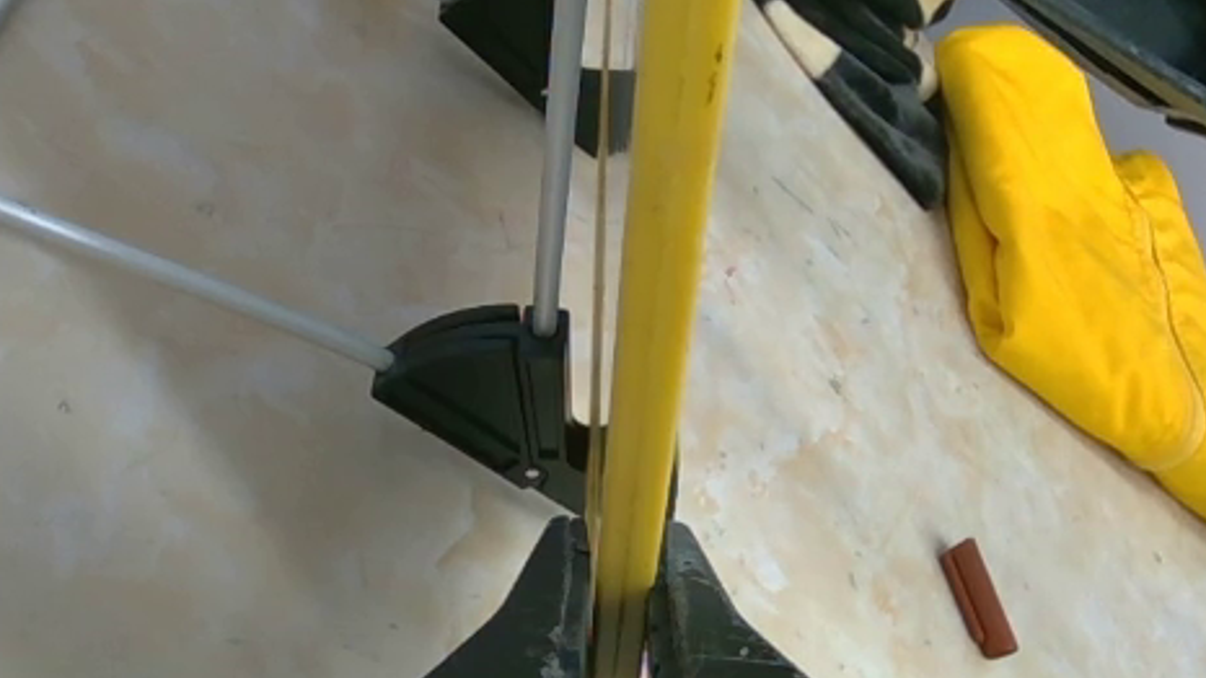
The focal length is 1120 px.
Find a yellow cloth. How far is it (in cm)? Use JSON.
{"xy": [1101, 324], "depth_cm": 55.0}
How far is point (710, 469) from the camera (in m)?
0.32
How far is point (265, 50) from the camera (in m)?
0.28
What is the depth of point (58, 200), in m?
0.22
